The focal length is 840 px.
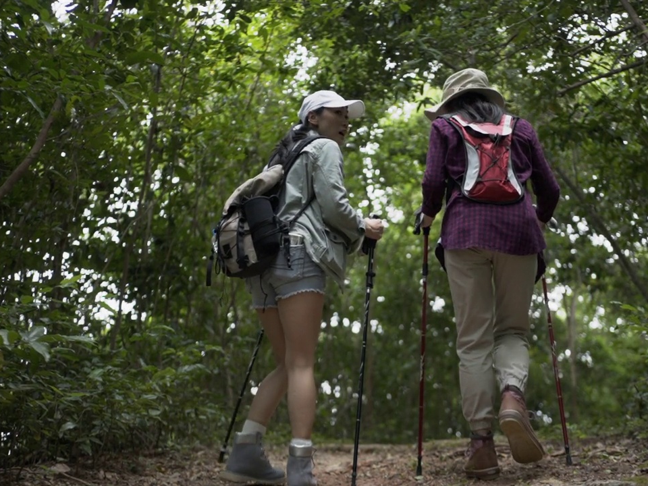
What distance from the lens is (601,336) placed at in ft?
61.5

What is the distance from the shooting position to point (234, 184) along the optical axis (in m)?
7.90

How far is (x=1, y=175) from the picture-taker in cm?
475

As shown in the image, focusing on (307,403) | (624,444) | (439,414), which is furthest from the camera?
(439,414)

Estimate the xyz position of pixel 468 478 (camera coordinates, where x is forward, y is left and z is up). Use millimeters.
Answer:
(4624, -795, -1301)

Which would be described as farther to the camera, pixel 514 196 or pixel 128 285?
pixel 128 285

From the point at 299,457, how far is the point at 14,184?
6.66 feet

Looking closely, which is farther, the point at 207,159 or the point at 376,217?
the point at 207,159

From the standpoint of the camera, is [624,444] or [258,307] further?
[624,444]

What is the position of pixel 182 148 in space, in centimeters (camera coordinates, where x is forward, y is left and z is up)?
(652, 109, 73)

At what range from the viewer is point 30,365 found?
12.8 ft

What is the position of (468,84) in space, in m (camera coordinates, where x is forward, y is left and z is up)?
(4.80, -0.83, 0.91)

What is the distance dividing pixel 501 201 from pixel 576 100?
13.4 feet

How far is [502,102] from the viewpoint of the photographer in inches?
192

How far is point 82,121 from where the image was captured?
4.74 metres

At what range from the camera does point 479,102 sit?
4.79 meters

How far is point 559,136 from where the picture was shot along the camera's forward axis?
22.9 ft

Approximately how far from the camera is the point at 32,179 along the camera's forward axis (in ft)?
15.9

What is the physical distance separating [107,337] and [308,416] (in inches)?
93.4

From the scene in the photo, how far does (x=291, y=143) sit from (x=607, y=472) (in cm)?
241

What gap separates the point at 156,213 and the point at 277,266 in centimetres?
265

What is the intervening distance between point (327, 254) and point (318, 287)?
173 mm

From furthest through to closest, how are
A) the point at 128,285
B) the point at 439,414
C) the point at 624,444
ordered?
1. the point at 439,414
2. the point at 128,285
3. the point at 624,444
